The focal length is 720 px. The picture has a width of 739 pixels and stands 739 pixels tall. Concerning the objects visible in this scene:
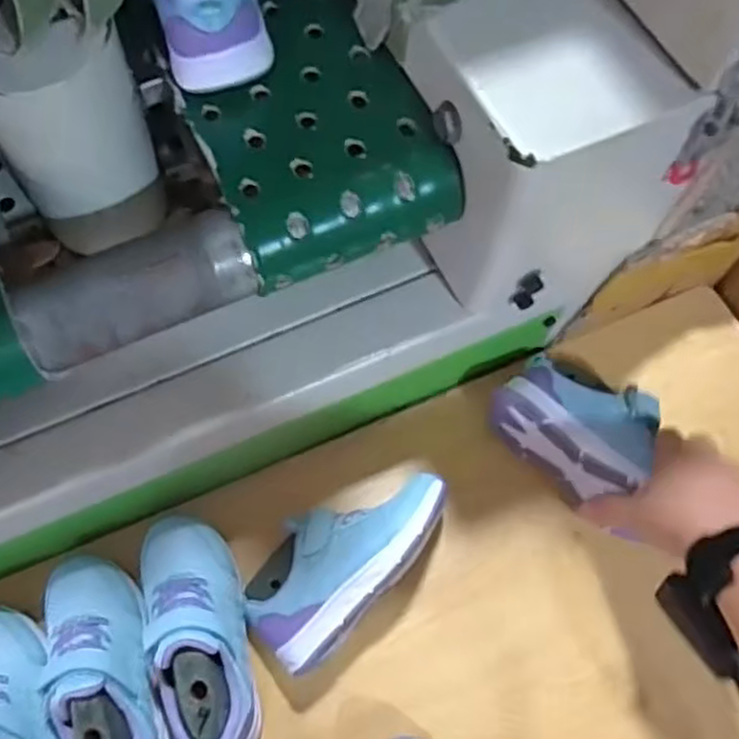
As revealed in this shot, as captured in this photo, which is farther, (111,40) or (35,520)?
(35,520)

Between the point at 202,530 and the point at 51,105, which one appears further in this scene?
the point at 202,530

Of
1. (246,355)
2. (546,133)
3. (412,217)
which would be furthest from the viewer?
(246,355)

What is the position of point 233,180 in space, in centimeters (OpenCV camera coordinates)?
(-8.4, -11.3, 43.4)

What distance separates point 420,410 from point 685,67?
332 millimetres

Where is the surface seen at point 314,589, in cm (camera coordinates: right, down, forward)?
(-4.2, 16.2, 52.4)

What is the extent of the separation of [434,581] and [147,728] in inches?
9.70

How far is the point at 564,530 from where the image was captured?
1.990 feet

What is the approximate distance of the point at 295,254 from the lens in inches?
17.15

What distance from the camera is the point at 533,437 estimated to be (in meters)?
0.60

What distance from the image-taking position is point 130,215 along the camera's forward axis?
53.7 cm

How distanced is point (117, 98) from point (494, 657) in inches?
19.12

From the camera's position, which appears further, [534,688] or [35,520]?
[534,688]

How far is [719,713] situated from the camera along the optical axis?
0.55 meters

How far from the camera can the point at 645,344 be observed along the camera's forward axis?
27.37 inches

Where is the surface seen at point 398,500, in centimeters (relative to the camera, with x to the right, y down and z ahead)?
(1.9, 10.1, 55.3)

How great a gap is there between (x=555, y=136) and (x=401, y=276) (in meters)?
0.18

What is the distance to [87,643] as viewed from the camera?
1.621ft

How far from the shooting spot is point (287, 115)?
1.515 feet

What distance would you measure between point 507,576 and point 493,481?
78 mm

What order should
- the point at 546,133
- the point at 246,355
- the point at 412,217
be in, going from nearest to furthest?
1. the point at 546,133
2. the point at 412,217
3. the point at 246,355

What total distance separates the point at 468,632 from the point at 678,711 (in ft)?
0.52

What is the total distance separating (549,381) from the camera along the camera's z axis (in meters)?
0.61
